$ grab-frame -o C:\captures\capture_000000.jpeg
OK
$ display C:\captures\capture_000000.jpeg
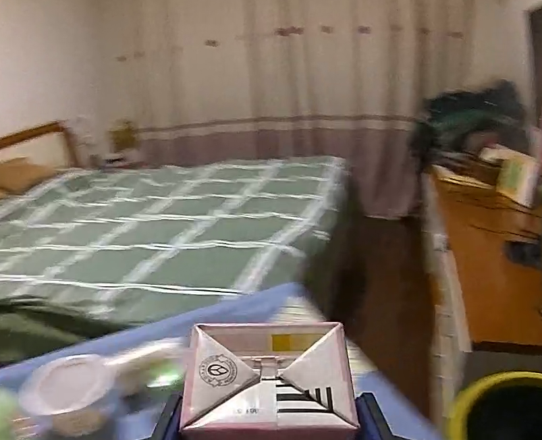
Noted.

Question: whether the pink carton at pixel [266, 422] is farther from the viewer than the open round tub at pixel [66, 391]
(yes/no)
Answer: no

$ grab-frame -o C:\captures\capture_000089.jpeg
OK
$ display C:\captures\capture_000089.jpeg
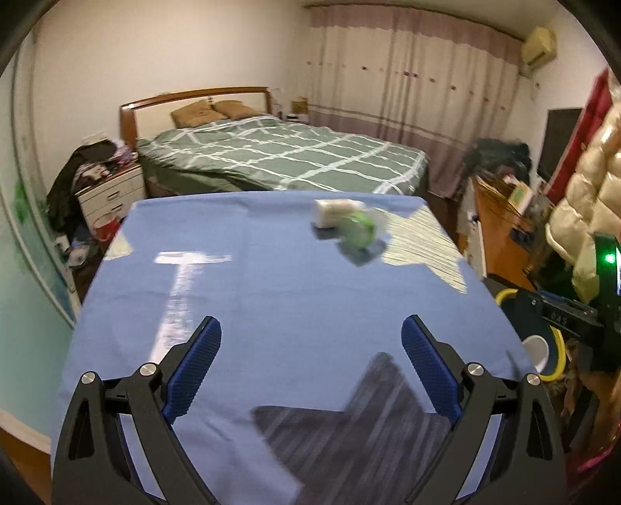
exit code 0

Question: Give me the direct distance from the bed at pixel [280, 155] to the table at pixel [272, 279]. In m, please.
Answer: Close to 1.24 meters.

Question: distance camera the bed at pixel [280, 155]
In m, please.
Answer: The bed at pixel [280, 155] sits about 1.35 meters away.

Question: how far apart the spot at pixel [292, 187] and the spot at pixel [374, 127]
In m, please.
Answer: I'd say 2.48 meters.

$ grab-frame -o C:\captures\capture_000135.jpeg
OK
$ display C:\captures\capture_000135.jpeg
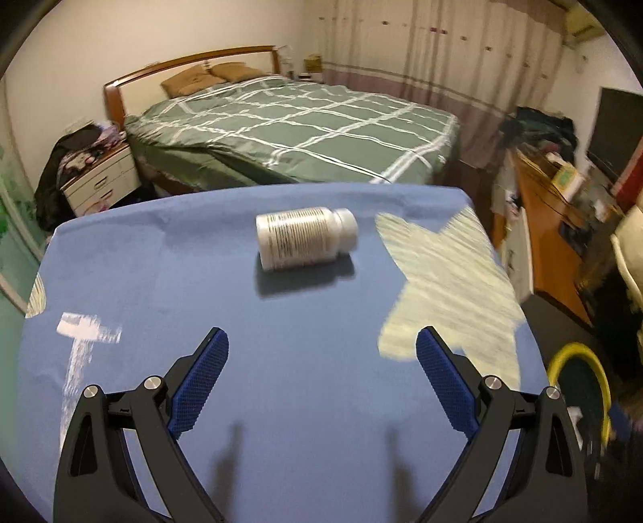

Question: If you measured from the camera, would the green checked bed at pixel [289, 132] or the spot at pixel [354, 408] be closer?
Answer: The spot at pixel [354, 408] is closer.

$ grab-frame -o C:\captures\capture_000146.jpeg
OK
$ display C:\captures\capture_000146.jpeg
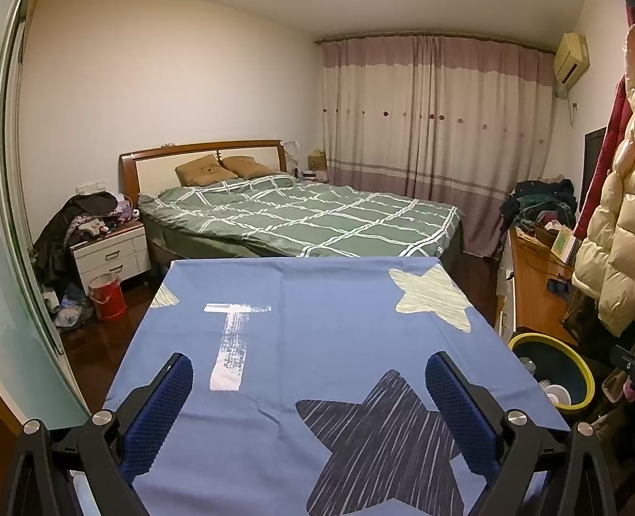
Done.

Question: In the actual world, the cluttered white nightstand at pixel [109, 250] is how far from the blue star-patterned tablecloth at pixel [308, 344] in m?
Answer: ~1.90 meters

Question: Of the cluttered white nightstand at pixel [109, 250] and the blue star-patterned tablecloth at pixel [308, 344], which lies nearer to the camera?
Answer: The blue star-patterned tablecloth sits closer.

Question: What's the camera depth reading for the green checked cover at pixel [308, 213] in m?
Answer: Depth: 1.83 meters.

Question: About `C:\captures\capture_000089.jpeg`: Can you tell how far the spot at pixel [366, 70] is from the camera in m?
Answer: Approximately 2.37 meters.

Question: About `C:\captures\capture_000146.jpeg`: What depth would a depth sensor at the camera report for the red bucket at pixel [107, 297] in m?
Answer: Estimated at 1.50 meters.

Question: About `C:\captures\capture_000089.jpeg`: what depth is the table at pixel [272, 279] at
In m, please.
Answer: I'd say 0.30 meters.

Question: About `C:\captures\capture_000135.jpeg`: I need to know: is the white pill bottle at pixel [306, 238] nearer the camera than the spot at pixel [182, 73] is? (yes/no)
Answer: yes

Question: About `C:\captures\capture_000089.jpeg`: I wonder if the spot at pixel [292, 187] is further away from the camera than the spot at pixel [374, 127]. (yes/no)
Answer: no

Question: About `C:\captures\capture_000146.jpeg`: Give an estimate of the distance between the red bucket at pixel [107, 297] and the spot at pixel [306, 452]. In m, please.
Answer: Just about 1.85 meters.

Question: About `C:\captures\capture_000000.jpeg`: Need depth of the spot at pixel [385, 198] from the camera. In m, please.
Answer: 3.09 meters or so.

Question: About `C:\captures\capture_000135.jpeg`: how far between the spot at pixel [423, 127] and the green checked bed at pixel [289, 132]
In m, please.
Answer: roughly 0.77 meters

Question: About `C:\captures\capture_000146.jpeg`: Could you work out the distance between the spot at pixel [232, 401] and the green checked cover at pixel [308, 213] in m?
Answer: 1.59 meters or so.

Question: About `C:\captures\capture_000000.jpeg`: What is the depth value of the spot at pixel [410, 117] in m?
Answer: Around 2.90 meters.

